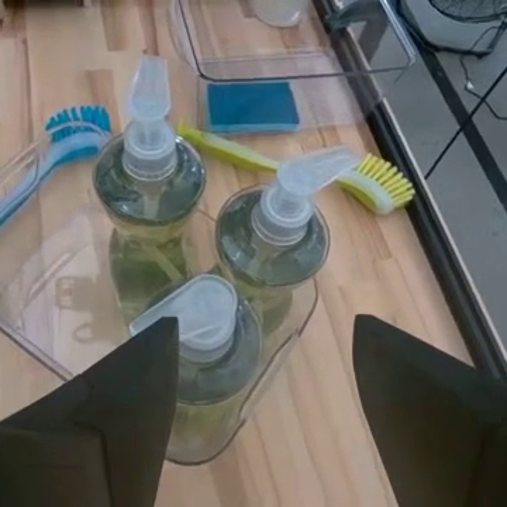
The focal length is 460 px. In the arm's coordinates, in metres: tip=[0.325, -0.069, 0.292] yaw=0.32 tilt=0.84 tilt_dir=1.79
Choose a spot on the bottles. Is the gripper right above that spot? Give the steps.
Bottles: at (202, 345)
Spot straight below the gripper: (222, 407)
Error right in the picture ≈ -0.012 m
Error up in the picture ≈ 0.019 m
Picture right, in the arm's axes = (cos(yaw), sin(yaw)) = (cos(0.32), sin(0.32)) = (0.949, 0.315)
Picture up, in the arm's axes = (-sin(yaw), cos(yaw)) = (-0.315, 0.949)
Move = error right × picture right + error up × picture up = -0.012 × (0.949, 0.315) + 0.019 × (-0.315, 0.949) = (-0.017, 0.014) m
New position = tip + move = (0.325, -0.069) + (-0.017, 0.014) = (0.308, -0.055) m
Length of the move = √((-0.017)² + 0.014²) = 0.022 m
Lined up (within 0.02 m)? 0.022 ≥ 0.02, so no
